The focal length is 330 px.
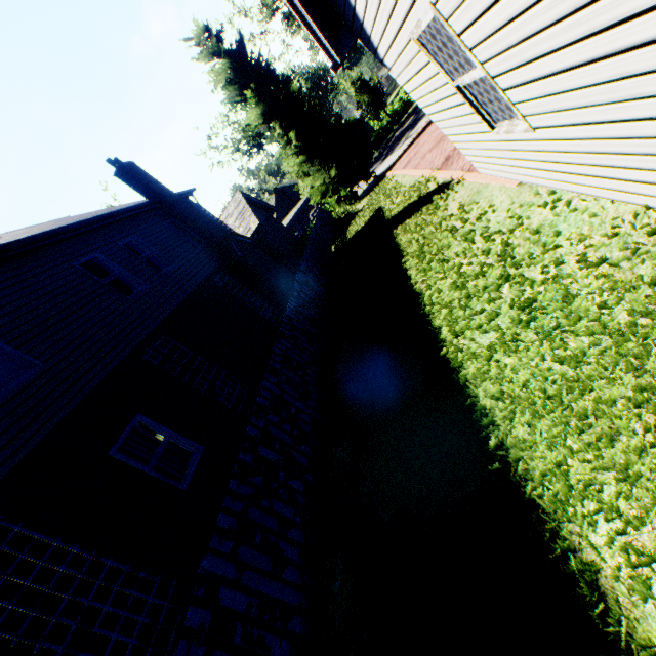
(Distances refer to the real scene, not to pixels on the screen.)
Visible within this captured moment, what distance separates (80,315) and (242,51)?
69.5 ft

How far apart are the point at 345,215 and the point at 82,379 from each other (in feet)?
53.5

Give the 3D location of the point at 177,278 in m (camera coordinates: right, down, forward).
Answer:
(-5.07, -1.68, 11.07)

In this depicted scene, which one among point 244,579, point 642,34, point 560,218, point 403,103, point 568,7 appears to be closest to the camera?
point 642,34

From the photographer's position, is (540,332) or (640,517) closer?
(640,517)

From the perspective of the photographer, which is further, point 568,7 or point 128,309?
point 128,309

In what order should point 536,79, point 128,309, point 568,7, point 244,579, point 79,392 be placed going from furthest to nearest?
point 128,309 > point 79,392 > point 244,579 > point 536,79 > point 568,7

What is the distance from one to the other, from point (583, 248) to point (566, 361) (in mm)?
1405

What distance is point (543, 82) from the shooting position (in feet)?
8.67

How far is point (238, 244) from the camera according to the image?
14.8 meters

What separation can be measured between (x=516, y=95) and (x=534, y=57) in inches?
27.2

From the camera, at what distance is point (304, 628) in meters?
3.19

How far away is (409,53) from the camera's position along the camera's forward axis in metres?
4.28

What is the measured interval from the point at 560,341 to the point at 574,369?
0.98ft

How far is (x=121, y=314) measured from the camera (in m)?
8.43

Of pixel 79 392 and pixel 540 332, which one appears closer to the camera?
pixel 540 332

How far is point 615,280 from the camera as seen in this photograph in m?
2.71

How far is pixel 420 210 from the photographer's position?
8281 mm

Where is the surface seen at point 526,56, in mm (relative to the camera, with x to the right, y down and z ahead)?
(1544, -2110, 2553)

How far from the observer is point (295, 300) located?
27.8 feet

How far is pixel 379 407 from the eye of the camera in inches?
165

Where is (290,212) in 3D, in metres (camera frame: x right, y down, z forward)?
(-5.71, -17.59, 50.03)

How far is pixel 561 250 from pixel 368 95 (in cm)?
3762
